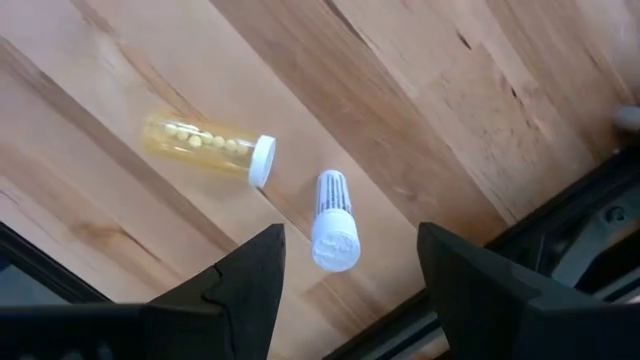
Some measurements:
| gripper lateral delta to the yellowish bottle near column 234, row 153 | Left by 6.1cm. |
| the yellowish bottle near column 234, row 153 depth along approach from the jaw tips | 7.6cm. |
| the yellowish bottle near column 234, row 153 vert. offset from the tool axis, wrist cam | Up by 0.7cm. |
